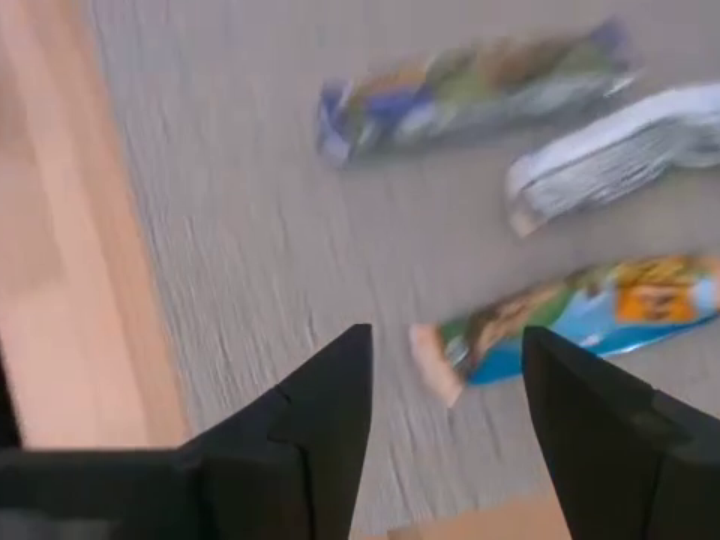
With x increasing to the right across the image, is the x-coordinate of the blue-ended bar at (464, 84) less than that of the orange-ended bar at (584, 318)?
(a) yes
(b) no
a
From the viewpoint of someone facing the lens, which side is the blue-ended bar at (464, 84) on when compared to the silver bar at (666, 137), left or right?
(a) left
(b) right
b
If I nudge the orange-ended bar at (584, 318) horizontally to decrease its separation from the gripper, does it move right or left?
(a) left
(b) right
a
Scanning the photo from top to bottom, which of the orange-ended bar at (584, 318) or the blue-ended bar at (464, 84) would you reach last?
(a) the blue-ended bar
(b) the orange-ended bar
b
